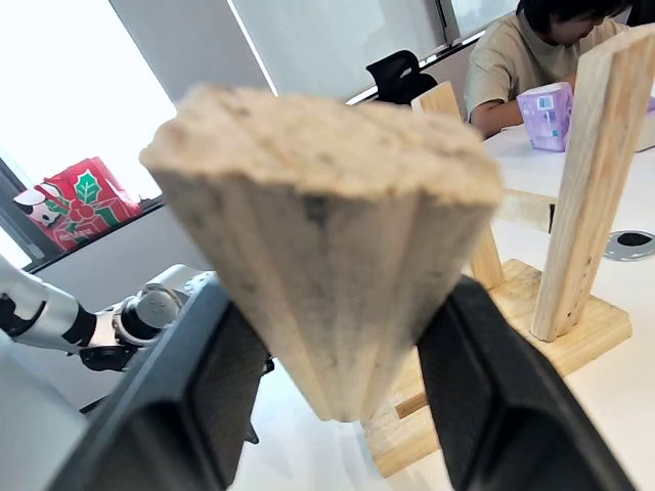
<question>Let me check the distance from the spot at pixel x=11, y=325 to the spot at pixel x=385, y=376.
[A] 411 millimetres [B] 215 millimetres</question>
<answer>A</answer>
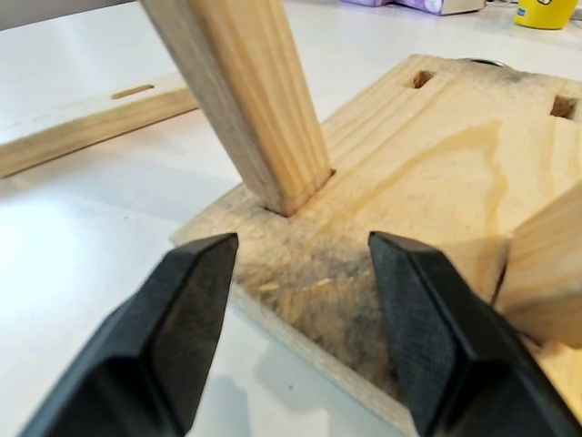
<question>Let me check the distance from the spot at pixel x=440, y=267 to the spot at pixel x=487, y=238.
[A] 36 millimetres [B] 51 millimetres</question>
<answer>B</answer>
